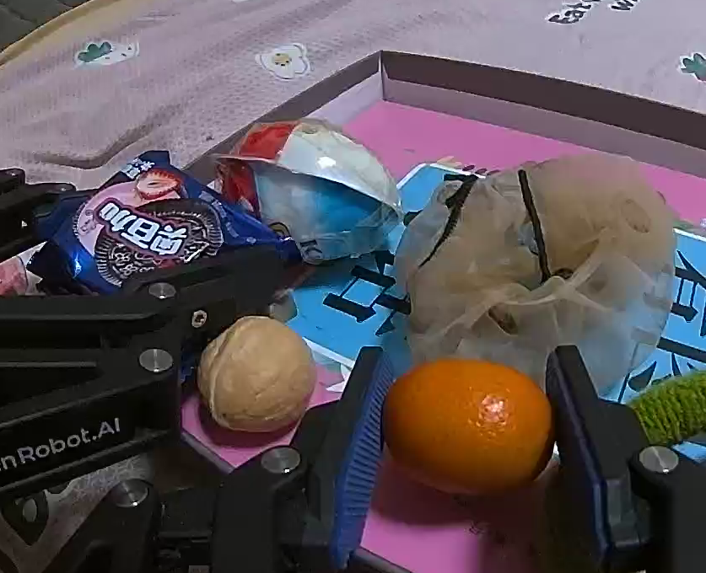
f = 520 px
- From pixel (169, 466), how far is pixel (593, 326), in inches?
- My estimate is 5.1 in.
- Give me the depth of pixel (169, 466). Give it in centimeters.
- Looks like 14.6 cm.
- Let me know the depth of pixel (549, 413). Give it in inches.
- About 3.9 in.
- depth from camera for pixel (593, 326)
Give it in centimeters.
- Approximately 12.5 cm.
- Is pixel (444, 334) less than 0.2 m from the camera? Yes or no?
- Yes.
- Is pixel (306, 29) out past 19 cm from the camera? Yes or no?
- Yes.
